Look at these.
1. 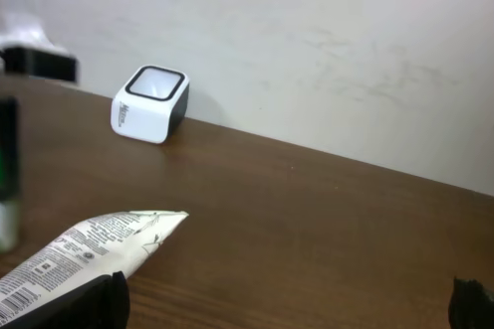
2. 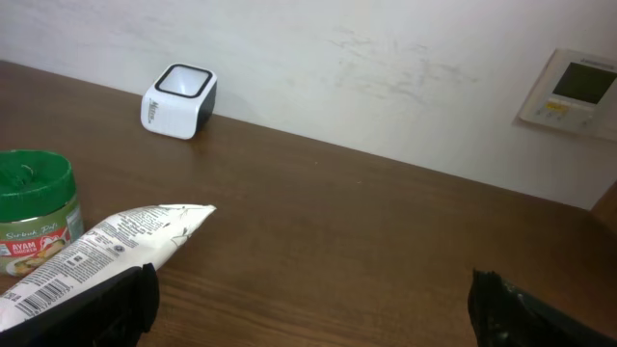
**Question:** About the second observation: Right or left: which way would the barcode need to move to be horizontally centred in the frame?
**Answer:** Right

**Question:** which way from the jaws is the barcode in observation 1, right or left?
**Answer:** Left

